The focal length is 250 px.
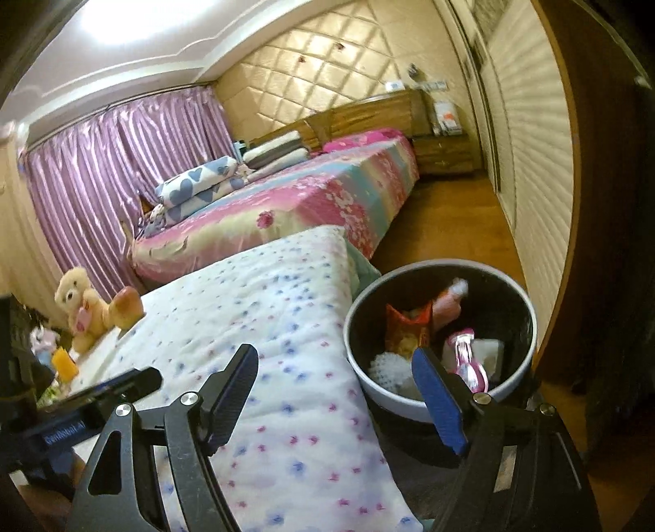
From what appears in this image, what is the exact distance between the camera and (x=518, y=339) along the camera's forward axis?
0.680 ft

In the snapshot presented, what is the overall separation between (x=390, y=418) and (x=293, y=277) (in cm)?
22.3

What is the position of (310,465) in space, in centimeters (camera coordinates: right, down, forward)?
(-1.5, 12.2, 13.5)

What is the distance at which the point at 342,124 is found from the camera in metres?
2.244

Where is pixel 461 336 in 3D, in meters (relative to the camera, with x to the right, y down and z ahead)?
(0.155, 0.065, 0.273)

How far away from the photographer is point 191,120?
93.52 inches

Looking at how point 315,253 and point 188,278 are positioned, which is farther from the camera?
point 188,278

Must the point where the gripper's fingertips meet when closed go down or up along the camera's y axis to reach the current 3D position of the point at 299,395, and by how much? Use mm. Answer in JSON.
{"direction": "down", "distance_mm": 54}

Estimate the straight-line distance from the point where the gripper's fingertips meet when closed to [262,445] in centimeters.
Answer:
10.5

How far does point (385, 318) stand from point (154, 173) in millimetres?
2975

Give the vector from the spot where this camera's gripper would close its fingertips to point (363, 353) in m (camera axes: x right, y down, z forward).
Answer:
(0.031, 0.039, 0.131)

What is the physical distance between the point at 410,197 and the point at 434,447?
1976mm

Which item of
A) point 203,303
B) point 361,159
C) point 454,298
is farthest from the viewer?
point 361,159

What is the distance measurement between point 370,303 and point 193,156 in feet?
10.702

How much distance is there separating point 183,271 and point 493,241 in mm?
1588

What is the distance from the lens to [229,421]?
72 mm

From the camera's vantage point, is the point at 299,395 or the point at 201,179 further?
the point at 201,179

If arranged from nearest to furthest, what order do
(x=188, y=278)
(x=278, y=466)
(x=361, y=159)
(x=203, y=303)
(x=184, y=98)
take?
(x=278, y=466), (x=203, y=303), (x=188, y=278), (x=361, y=159), (x=184, y=98)

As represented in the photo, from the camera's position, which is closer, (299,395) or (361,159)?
(299,395)

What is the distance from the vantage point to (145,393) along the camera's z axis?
0.129 metres

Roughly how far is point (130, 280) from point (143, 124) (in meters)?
1.788

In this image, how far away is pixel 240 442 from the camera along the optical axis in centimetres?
16.2

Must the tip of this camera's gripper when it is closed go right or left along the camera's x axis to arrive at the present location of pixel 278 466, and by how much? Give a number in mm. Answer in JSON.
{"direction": "left", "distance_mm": 39}

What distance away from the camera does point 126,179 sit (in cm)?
182.5

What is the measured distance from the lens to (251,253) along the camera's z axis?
496 millimetres

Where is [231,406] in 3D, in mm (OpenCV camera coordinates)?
(-36, 44, 76)

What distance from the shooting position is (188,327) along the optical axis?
336 mm
